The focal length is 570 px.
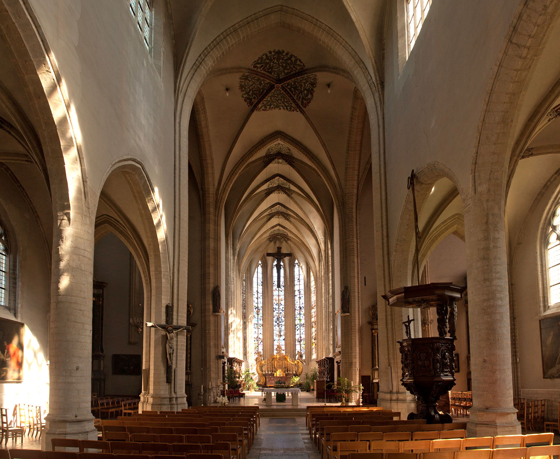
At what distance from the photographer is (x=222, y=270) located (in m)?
26.8

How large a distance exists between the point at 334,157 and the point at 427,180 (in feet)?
36.8

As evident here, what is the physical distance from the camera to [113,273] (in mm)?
24641

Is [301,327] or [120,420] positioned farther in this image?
[301,327]

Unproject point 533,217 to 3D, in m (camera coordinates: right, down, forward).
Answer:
(7.66, -0.36, 17.14)

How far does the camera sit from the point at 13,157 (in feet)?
49.0

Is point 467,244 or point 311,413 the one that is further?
point 311,413

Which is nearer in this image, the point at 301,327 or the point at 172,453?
the point at 172,453

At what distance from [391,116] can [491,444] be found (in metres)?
10.5

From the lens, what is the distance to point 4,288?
56.2ft

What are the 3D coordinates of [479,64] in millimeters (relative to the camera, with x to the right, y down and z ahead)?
(3212, -2653, 9133)

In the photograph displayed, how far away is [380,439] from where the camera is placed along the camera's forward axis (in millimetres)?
7613

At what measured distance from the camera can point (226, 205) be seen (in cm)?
2820

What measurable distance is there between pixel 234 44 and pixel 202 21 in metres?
1.73

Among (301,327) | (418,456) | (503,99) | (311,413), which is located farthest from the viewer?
(301,327)

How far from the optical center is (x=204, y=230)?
24172mm

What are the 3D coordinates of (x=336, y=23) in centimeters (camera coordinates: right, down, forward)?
(167, -614, 1688)

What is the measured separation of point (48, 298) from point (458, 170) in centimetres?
1425

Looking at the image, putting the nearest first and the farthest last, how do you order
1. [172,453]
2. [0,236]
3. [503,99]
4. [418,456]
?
[418,456] < [172,453] < [503,99] < [0,236]

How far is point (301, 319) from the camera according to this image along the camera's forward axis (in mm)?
43469

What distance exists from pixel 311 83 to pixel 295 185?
28.9 feet

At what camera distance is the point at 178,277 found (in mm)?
15773

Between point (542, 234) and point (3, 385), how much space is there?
16278 millimetres
